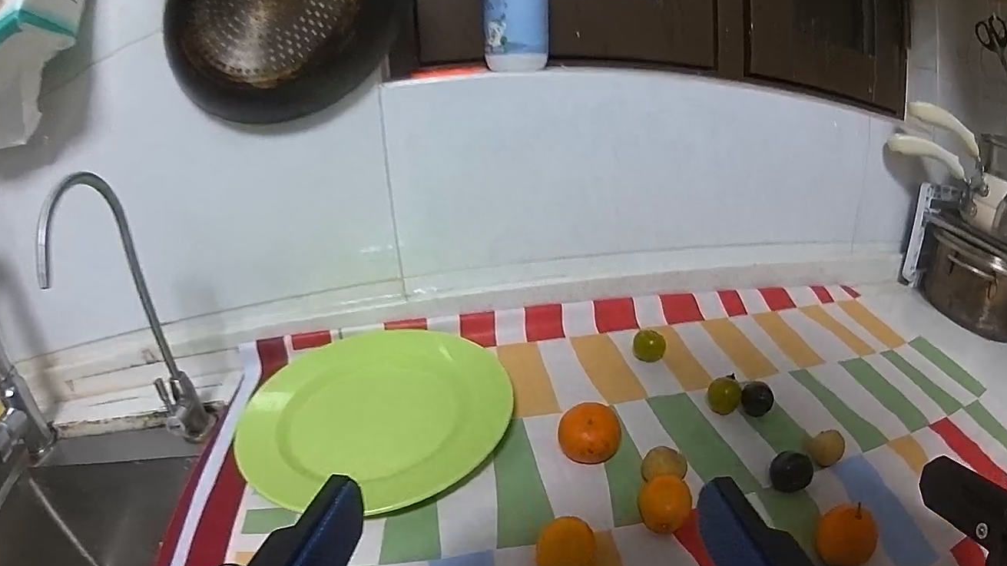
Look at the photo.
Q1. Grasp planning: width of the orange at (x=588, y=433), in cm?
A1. 4.1 cm.

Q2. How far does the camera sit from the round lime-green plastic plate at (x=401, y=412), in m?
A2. 0.354 m.

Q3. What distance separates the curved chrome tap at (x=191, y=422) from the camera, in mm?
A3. 350 mm.

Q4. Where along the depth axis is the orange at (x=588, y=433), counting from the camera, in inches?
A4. 11.6 in.

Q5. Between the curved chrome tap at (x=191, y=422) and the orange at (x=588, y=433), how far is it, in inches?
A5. 13.9 in.

